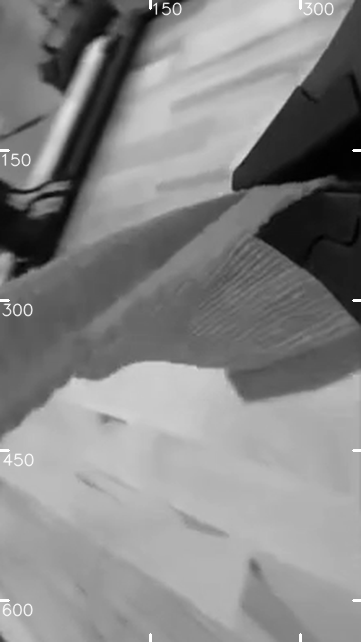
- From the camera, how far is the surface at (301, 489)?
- 31.4 centimeters
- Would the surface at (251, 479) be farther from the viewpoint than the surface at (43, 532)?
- No
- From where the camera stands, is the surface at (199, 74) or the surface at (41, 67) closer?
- The surface at (199, 74)
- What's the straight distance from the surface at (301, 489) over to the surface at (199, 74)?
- 45.2 centimeters
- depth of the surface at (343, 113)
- 6.0 centimeters
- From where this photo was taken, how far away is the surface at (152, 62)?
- 66.3 centimeters
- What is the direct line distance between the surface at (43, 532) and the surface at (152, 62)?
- 55.8 centimeters
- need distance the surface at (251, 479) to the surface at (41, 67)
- 276.3 centimeters
